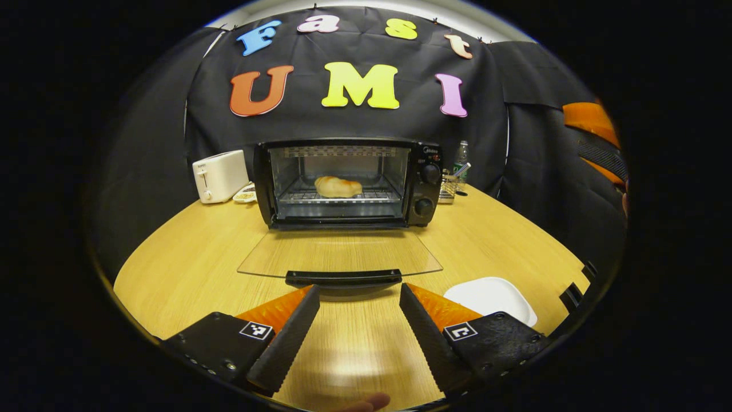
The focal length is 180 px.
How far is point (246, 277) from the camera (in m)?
0.212
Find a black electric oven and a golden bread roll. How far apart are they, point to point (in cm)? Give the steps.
Black electric oven: at (426, 183), depth: about 30.6 cm
Golden bread roll: at (337, 186), depth: about 32.9 cm
Offset in the image plane: about 15.8 cm
Depth offset = 32.9 - 30.6 = 2.3 cm
Total distance = sqrt(offset in the image plane^2 + depth offset^2) = sqrt(15.8^2 + 2.3^2) = 16.0 cm
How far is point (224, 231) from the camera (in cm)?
31.0
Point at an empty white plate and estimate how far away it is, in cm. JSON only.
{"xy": [489, 297], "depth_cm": 17.4}
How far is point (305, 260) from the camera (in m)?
0.265
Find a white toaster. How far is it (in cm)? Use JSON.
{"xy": [219, 175], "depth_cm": 39.6}
